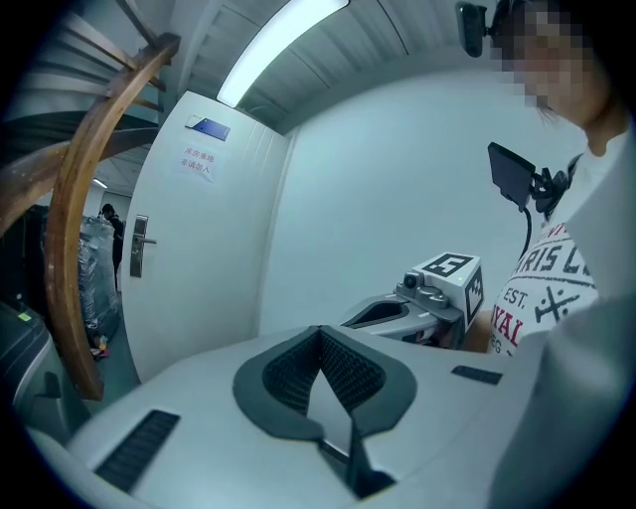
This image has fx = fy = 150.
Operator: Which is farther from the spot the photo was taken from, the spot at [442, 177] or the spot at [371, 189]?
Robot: The spot at [371, 189]
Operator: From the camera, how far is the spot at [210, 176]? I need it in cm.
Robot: 76.4 cm
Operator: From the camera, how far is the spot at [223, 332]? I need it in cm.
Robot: 89.9 cm
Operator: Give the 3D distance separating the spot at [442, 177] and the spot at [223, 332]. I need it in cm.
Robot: 153.6 cm
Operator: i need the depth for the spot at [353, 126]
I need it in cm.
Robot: 74.9 cm
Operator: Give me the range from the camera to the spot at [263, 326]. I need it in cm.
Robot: 100.9 cm
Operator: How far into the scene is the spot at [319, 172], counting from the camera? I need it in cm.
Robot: 85.9 cm
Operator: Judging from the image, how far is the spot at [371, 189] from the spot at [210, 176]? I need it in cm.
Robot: 95.8 cm
